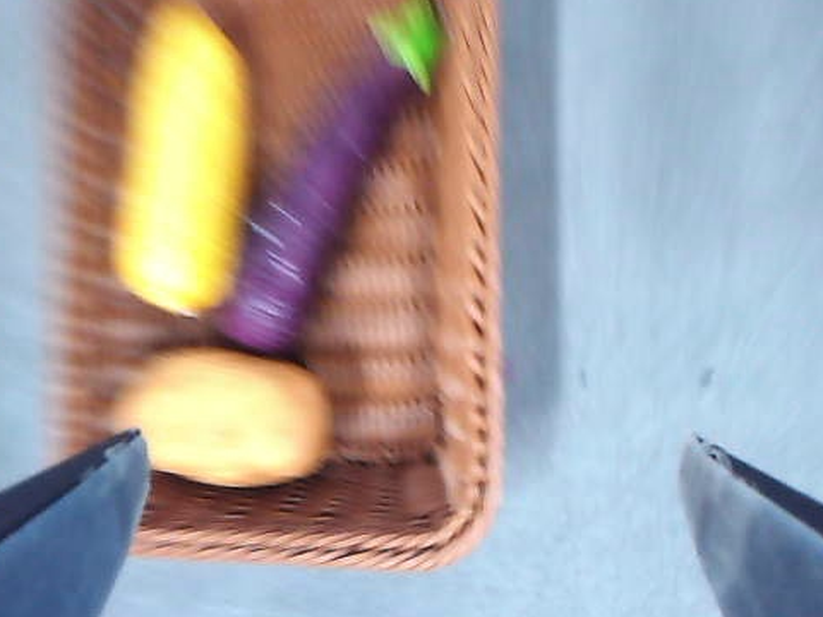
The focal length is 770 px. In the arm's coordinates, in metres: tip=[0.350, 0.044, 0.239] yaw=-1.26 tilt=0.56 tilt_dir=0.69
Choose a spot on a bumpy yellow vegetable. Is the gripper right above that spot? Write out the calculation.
Bumpy yellow vegetable: at (186, 172)
Going straight down, the gripper lands at: (538, 431)
Gap right in the picture ≈ -0.144 m
Gap up in the picture ≈ 0.109 m
Picture right, in the arm's axes = (cos(yaw), sin(yaw)) = (cos(-1.26), sin(-1.26)) = (0.306, -0.952)
Picture up, in the arm's axes = (-sin(yaw), cos(yaw)) = (0.952, 0.306)
Move = gap right × picture right + gap up × picture up = -0.144 × (0.306, -0.952) + 0.109 × (0.952, 0.306) = (0.060, 0.170) m
Target = tip + move = (0.350, 0.044) + (0.060, 0.170) = (0.410, 0.214) m
Length of the move = √(0.060² + 0.170²) = 0.180 m
Lined up (within 0.02 m)? 0.180 ≥ 0.02, so no
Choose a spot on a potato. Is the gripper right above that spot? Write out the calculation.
Potato: at (228, 417)
Going straight down, the gripper lands at: (538, 431)
Gap right in the picture ≈ -0.115 m
Gap up in the picture ≈ 0.004 m
Picture right, in the arm's axes = (cos(yaw), sin(yaw)) = (cos(-1.26), sin(-1.26)) = (0.306, -0.952)
Picture up, in the arm's axes = (-sin(yaw), cos(yaw)) = (0.952, 0.306)
Move = gap right × picture right + gap up × picture up = -0.115 × (0.306, -0.952) + 0.004 × (0.952, 0.306) = (-0.031, 0.111) m
Target = tip + move = (0.350, 0.044) + (-0.031, 0.111) = (0.319, 0.155) m
Length of the move = √((-0.031)² + 0.111²) = 0.115 m
Lined up (within 0.02 m)? 0.115 ≥ 0.02, so no
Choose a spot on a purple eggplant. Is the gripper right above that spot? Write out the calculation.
Purple eggplant: at (297, 227)
Going straight down, the gripper lands at: (538, 431)
Gap right in the picture ≈ -0.093 m
Gap up in the picture ≈ 0.083 m
Picture right, in the arm's axes = (cos(yaw), sin(yaw)) = (cos(-1.26), sin(-1.26)) = (0.306, -0.952)
Picture up, in the arm's axes = (-sin(yaw), cos(yaw)) = (0.952, 0.306)
Move = gap right × picture right + gap up × picture up = -0.093 × (0.306, -0.952) + 0.083 × (0.952, 0.306) = (0.051, 0.114) m
Target = tip + move = (0.350, 0.044) + (0.051, 0.114) = (0.401, 0.158) m
Length of the move = √(0.051² + 0.114²) = 0.125 m
Lined up (within 0.02 m)? 0.125 ≥ 0.02, so no
